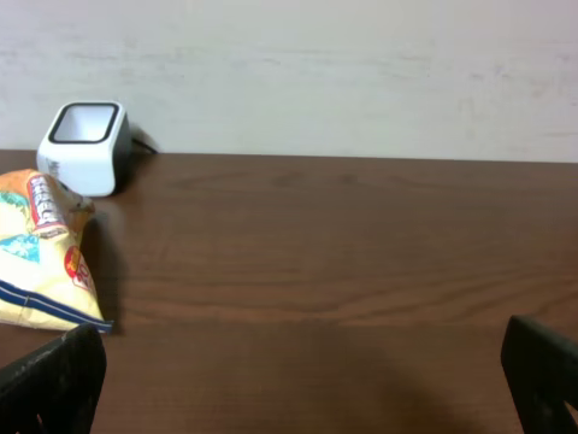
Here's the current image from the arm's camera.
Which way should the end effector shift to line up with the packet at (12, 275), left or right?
left
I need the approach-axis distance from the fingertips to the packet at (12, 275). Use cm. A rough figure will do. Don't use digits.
seventeen centimetres
